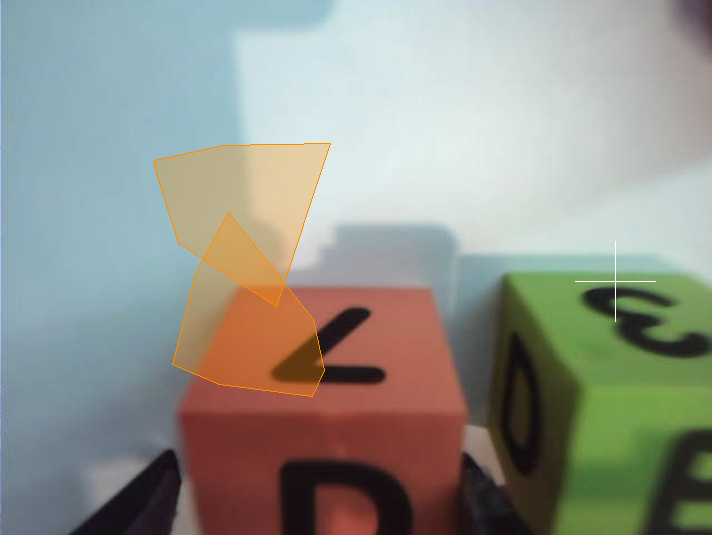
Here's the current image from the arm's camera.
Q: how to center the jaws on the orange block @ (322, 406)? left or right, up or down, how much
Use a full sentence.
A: For the TCP to aim directly at the orange block @ (322, 406), the required in-plane correction is 0.1 inches right and 0.7 inches up.
